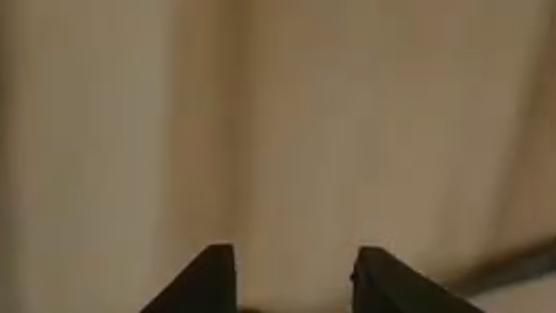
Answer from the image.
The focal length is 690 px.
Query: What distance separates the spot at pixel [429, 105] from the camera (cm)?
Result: ~18.4 cm
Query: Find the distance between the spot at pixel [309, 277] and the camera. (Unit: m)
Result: ~0.205 m
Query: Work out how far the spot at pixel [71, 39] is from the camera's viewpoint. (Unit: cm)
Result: ~18.6 cm
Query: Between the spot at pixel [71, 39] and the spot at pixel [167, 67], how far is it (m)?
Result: ~0.027 m
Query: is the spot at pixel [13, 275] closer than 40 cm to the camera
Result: yes
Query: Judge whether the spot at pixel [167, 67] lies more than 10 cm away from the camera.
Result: yes
